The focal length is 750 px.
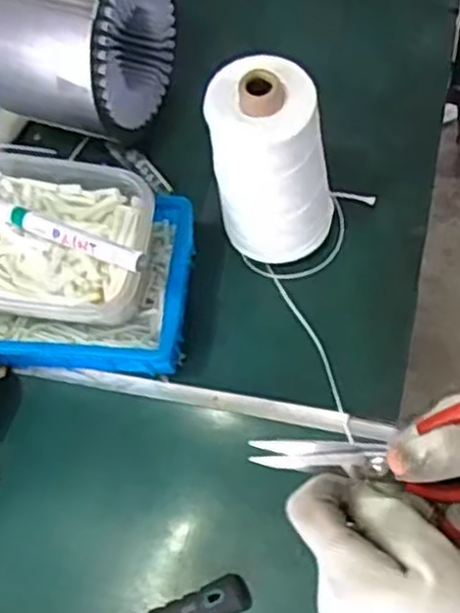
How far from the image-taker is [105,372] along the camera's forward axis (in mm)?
651

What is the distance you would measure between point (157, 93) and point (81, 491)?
361 millimetres

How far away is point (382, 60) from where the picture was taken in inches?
28.93

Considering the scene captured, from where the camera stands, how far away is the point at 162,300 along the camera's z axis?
2.040ft

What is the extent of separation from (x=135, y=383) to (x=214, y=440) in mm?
85

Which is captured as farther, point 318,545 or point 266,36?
point 266,36

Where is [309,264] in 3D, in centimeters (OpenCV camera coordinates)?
(7.0, -3.6, 65.1)

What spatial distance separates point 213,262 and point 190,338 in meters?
0.070

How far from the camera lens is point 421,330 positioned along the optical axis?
1.339 metres

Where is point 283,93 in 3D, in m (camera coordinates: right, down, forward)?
(0.039, -0.147, 0.537)

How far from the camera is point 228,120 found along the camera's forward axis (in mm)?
544

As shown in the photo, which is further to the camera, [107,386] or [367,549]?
[107,386]

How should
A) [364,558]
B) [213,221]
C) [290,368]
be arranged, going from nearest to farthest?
[364,558]
[290,368]
[213,221]

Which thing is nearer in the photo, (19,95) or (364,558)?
(364,558)

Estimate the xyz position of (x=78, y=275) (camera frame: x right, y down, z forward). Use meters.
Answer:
(-0.108, -0.021, 0.575)

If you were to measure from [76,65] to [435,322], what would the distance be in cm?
90.3

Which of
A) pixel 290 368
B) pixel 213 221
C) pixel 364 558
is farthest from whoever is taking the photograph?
pixel 213 221

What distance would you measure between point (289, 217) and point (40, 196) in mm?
187

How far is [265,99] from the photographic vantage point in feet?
1.735

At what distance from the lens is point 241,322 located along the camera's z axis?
65.0cm

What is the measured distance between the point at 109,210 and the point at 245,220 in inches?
4.15

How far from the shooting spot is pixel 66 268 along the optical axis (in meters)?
0.578

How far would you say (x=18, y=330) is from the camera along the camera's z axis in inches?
24.92
